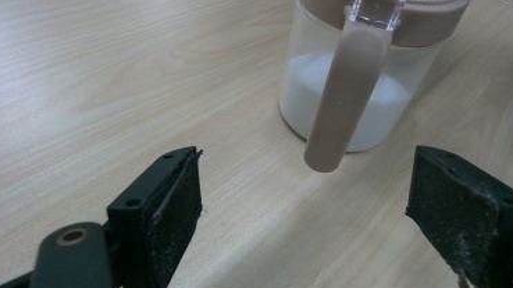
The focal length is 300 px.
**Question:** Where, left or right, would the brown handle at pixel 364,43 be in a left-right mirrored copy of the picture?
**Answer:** Left

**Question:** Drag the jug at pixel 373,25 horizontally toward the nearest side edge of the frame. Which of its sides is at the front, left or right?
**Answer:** Right

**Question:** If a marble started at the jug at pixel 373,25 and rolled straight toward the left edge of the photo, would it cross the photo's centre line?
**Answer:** Yes

